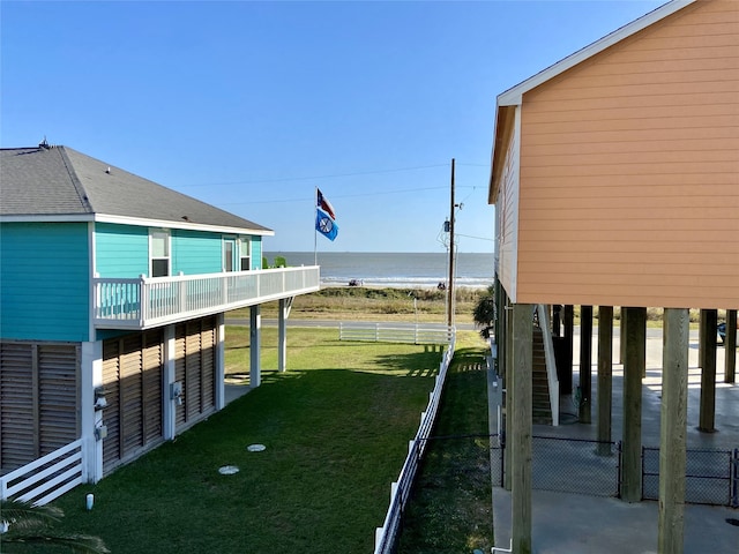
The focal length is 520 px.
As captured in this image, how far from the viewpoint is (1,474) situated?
9.75 metres

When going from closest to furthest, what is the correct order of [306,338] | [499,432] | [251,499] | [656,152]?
[656,152] → [251,499] → [499,432] → [306,338]

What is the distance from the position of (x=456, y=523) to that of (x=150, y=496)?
5.04 m

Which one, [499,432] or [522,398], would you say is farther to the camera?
[499,432]

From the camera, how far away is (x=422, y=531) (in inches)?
283

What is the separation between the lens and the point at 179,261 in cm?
1248

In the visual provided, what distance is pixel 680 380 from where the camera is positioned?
6.02 m

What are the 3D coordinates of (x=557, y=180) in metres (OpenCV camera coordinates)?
(2.31, -1.18, 6.38)

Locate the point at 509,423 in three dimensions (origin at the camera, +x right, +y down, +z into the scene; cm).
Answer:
(234, 243, 865)

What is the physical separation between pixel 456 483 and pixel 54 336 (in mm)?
7737

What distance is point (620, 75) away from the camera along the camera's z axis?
6156 millimetres

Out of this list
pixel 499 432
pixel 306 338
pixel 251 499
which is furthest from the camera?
pixel 306 338

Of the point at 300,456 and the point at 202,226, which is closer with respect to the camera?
the point at 300,456

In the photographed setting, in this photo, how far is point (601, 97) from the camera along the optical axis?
623 cm

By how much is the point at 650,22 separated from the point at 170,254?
10.3 m

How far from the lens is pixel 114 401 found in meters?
10.2

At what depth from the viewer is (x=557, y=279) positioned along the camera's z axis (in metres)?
6.46

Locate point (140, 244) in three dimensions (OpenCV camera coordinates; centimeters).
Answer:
(-486, -70, 1101)

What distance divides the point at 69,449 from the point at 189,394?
4.17 metres

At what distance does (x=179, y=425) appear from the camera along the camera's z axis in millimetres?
12469

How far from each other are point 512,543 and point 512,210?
4.30 m

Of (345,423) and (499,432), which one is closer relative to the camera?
(499,432)

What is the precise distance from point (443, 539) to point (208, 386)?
8744 millimetres
